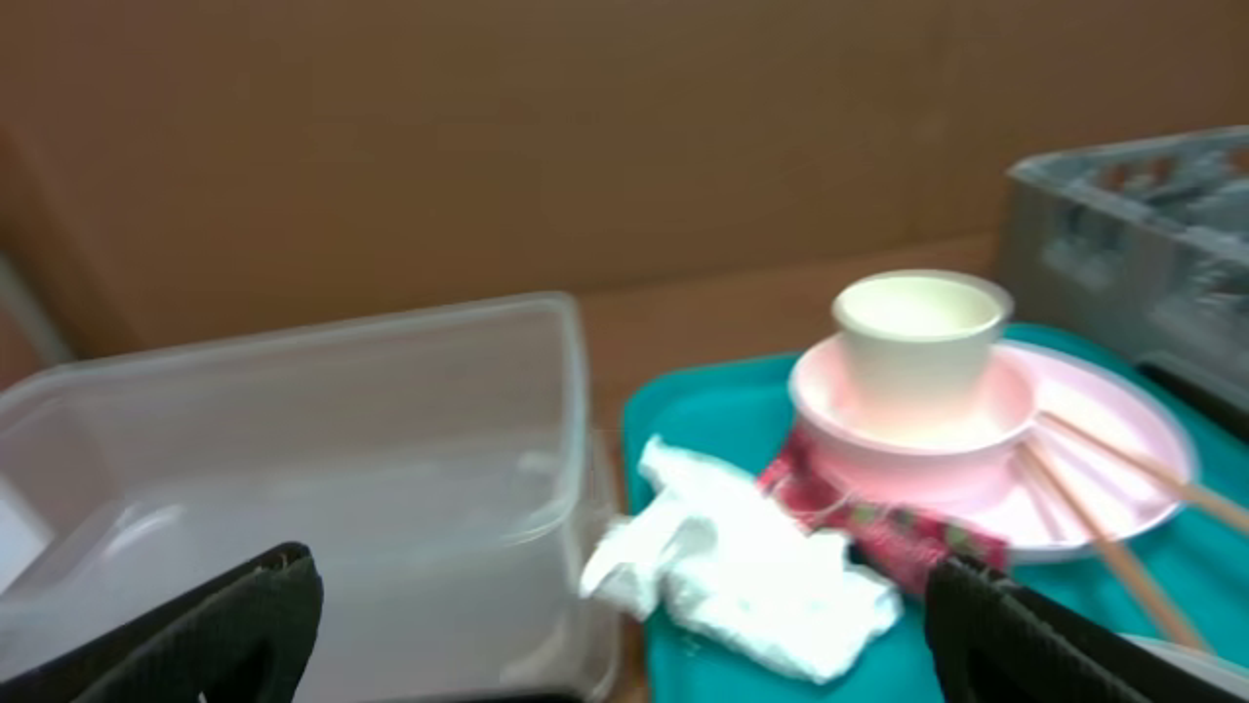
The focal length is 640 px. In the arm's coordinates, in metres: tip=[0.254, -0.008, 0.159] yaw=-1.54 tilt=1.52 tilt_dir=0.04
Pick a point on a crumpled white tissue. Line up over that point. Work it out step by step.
Crumpled white tissue: pixel (752, 573)
Where the gripper would land: below the picture
Offset right in the picture ≈ 0.038 m
Offset up in the picture ≈ 0.120 m
Picture right, in the arm's axes = (cos(yaw), sin(yaw)) = (cos(-1.54), sin(-1.54)) = (0.031, -1.000)
Picture up, in the arm's axes = (-sin(yaw), cos(yaw)) = (1.000, 0.031)
Move = offset right × picture right + offset up × picture up = 0.038 × (0.031, -1.000) + 0.120 × (1.000, 0.031) = (0.121, -0.034) m
New position = tip + move = (0.254, -0.008) + (0.121, -0.034) = (0.375, -0.042) m
Length of the move = √(0.121² + (-0.034)²) = 0.126 m
Lined up before the move (within 0.02 m)? 0.126 ≥ 0.02, so no
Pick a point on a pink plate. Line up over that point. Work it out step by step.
Pink plate: pixel (1152, 434)
Where the gripper would land: below the picture
Offset right in the picture ≈ 0.256 m
Offset up in the picture ≈ 0.197 m
Picture right, in the arm's axes = (cos(yaw), sin(yaw)) = (cos(-1.54), sin(-1.54)) = (0.031, -1.000)
Picture up, in the arm's axes = (-sin(yaw), cos(yaw)) = (1.000, 0.031)
Move = offset right × picture right + offset up × picture up = 0.256 × (0.031, -1.000) + 0.197 × (1.000, 0.031) = (0.205, -0.250) m
New position = tip + move = (0.254, -0.008) + (0.205, -0.250) = (0.459, -0.258) m
Length of the move = √(0.205² + (-0.250)²) = 0.323 m
Lined up before the move (within 0.02 m)? 0.323 ≥ 0.02, so no
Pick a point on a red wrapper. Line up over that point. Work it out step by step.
Red wrapper: pixel (883, 532)
Where the gripper would land: below the picture
Offset right in the picture ≈ 0.093 m
Offset up in the picture ≈ 0.127 m
Picture right, in the arm's axes = (cos(yaw), sin(yaw)) = (cos(-1.54), sin(-1.54)) = (0.031, -1.000)
Picture up, in the arm's axes = (-sin(yaw), cos(yaw)) = (1.000, 0.031)
Move = offset right × picture right + offset up × picture up = 0.093 × (0.031, -1.000) + 0.127 × (1.000, 0.031) = (0.130, -0.089) m
New position = tip + move = (0.254, -0.008) + (0.130, -0.089) = (0.384, -0.097) m
Length of the move = √(0.130² + (-0.089)²) = 0.158 m
Lined up before the move (within 0.02 m)? 0.158 ≥ 0.02, so no
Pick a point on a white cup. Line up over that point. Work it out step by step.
White cup: pixel (922, 332)
Where the gripper would land: below the picture
Offset right in the picture ≈ 0.135 m
Offset up in the picture ≈ 0.208 m
Picture right, in the arm's axes = (cos(yaw), sin(yaw)) = (cos(-1.54), sin(-1.54)) = (0.031, -1.000)
Picture up, in the arm's axes = (-sin(yaw), cos(yaw)) = (1.000, 0.031)
Move = offset right × picture right + offset up × picture up = 0.135 × (0.031, -1.000) + 0.208 × (1.000, 0.031) = (0.212, -0.129) m
New position = tip + move = (0.254, -0.008) + (0.212, -0.129) = (0.466, -0.137) m
Length of the move = √(0.212² + (-0.129)²) = 0.248 m
Lined up before the move (within 0.02 m)? 0.248 ≥ 0.02, so no
